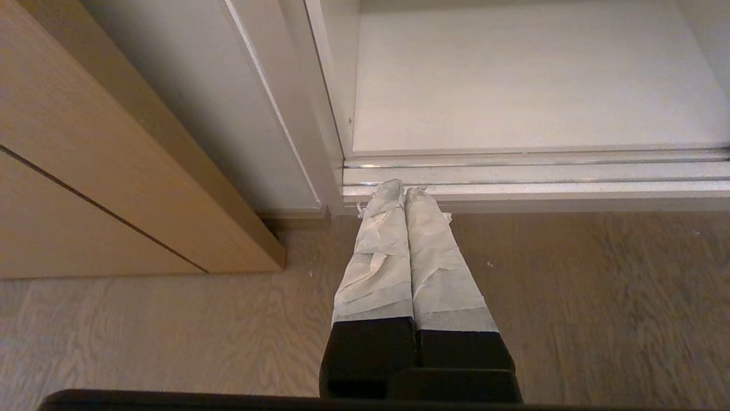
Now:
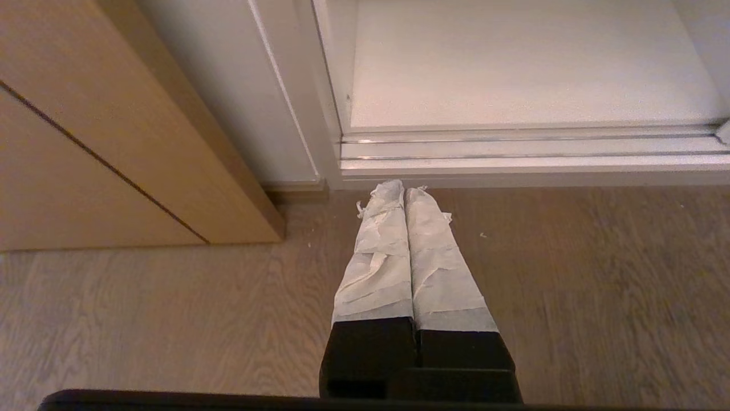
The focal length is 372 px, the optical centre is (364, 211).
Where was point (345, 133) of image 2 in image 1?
[348, 157]
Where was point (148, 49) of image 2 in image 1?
[135, 101]
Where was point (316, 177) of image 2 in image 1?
[317, 204]
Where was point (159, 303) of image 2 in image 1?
[157, 335]
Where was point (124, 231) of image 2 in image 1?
[119, 262]
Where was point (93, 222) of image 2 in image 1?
[87, 255]
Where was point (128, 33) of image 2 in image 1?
[111, 88]
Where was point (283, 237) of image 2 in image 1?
[283, 266]
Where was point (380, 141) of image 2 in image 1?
[383, 166]
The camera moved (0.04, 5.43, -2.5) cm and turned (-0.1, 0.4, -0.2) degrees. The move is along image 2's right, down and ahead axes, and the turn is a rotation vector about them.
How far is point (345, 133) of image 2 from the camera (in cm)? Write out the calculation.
Match in image 1: (348, 157)
Lens distortion: small
Without the rotation = (348, 157) rotated by (0.1, -0.4, 0.2) degrees = (346, 156)
Parallax in y = 156 − 133 = 23 px
Pixels from centre = 156 − 211 = -55 px
Depth = (focal length × move down − pixels from centre × move ahead) / parallax = (372 × 5.43 − (-55) × (-2.5)) / 23 = (2019.96 − 137.5) / 23 = 1882.46 / 23 = 81.8 cm
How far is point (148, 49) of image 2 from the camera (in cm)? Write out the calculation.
Match in image 1: (135, 101)
Lens distortion: small
Without the rotation = (135, 101) rotated by (0.1, -0.4, 0.2) degrees = (132, 99)
Parallax in y = 99 − 49 = 50 px
Pixels from centre = 99 − 211 = -112 px
Depth = (focal length × move down − pixels from centre × move ahead) / parallax = (372 × 5.43 − (-112) × (-2.5)) / 50 = (2019.96 − 280) / 50 = 1739.96 / 50 = 34.8 cm
